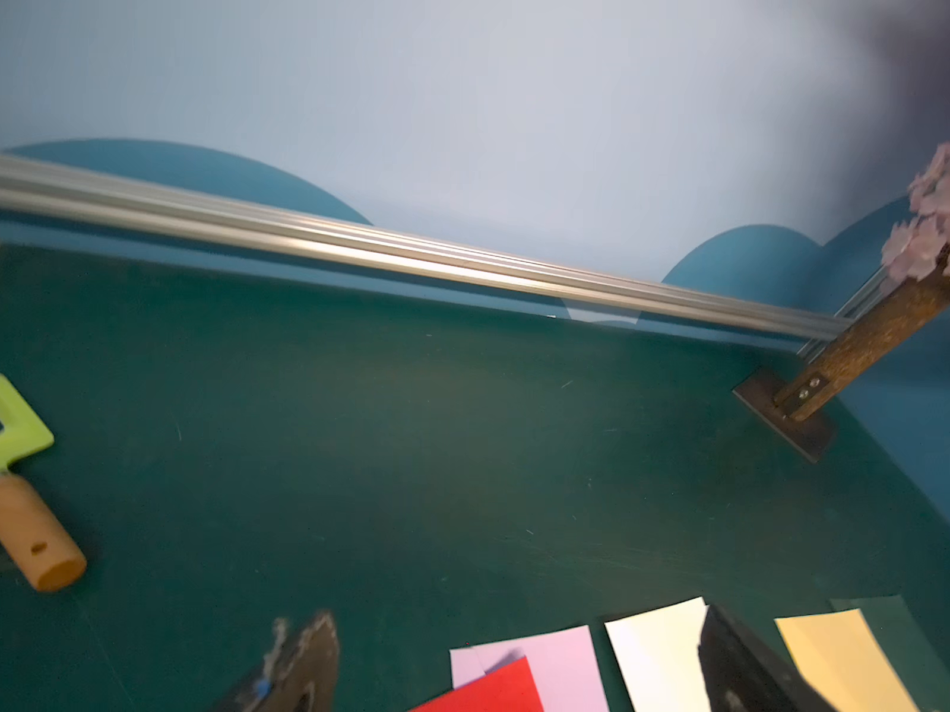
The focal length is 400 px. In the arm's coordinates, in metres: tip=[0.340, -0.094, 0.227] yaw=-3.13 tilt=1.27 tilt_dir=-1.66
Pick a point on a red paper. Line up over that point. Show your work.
Red paper: at (504, 690)
Where the gripper would land: below the image
Offset right in the image ≈ 0.062 m
Offset up in the image ≈ 0.023 m
Image right, in the arm's axes = (cos(yaw), sin(yaw)) = (cos(-3.13), sin(-3.13)) = (-1.000, -0.012)
Image up, in the arm's axes = (-sin(yaw), cos(yaw)) = (0.012, -1.000)
Move = offset right × image right + offset up × image up = 0.062 × (-1.000, -0.012) + 0.023 × (0.012, -1.000) = (-0.062, -0.024) m
Goal = tip + move = (0.340, -0.094) + (-0.062, -0.024) = (0.278, -0.118) m
Distance to move = √((-0.062)² + (-0.024)²) = 0.066 m
Lined up before the move (within 0.02 m)? 0.066 ≥ 0.02, so no
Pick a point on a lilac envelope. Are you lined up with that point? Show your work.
Lilac envelope: at (559, 654)
Where the gripper would land: below the image
Offset right in the image ≈ 0.104 m
Offset up in the image ≈ 0.047 m
Image right, in the arm's axes = (cos(yaw), sin(yaw)) = (cos(-3.13), sin(-3.13)) = (-1.000, -0.012)
Image up, in the arm's axes = (-sin(yaw), cos(yaw)) = (0.012, -1.000)
Move = offset right × image right + offset up × image up = 0.104 × (-1.000, -0.012) + 0.047 × (0.012, -1.000) = (-0.103, -0.048) m
Goal = tip + move = (0.340, -0.094) + (-0.103, -0.048) = (0.237, -0.142) m
Distance to move = √((-0.103)² + (-0.048)²) = 0.114 m
Lined up (within 0.02 m)? 0.114 ≥ 0.02, so no
